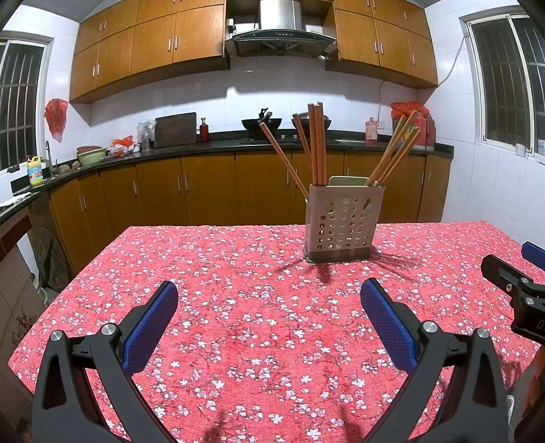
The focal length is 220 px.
Q1. In the actual world, the point at x=426, y=80 is how far from the point at x=177, y=216 in metres? Answer in JSON.
A1. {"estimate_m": 2.54}

Q2. For this image, determine the depth of the point at x=376, y=77. In metres, please. Answer in JSON.
A2. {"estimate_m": 1.65}

Q3. I want to know how far the point at x=338, y=312 is from the point at x=219, y=197. In metres, please. Answer in JSON.
A3. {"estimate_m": 1.34}

Q4. Find the distance between the point at x=219, y=197 and the camera. In metres, please. Answer in JSON.
A4. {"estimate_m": 1.49}

Q5. Which is further off, the point at x=426, y=80 or the point at x=338, y=312? Answer in JSON.
A5. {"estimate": "point at x=426, y=80"}

